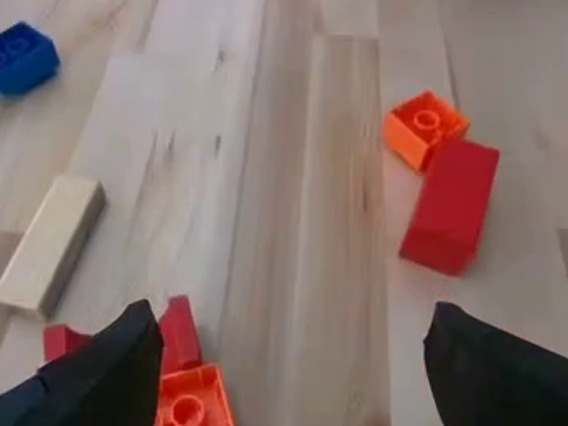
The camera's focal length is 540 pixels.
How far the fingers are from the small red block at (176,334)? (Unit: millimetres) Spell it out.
one hundred ten millimetres
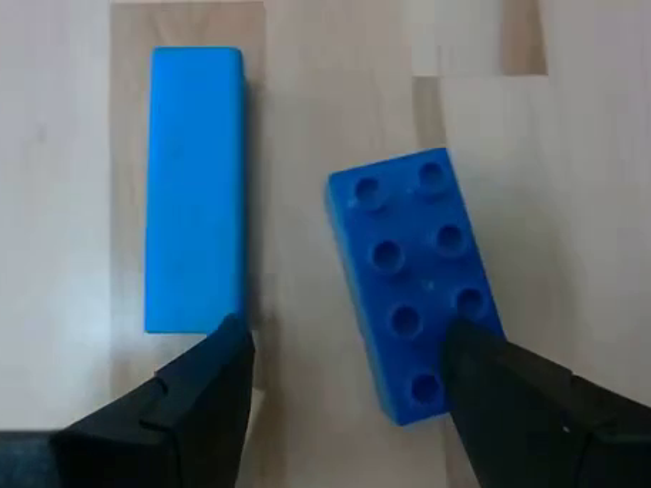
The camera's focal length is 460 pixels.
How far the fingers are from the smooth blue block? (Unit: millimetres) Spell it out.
fifty-four millimetres
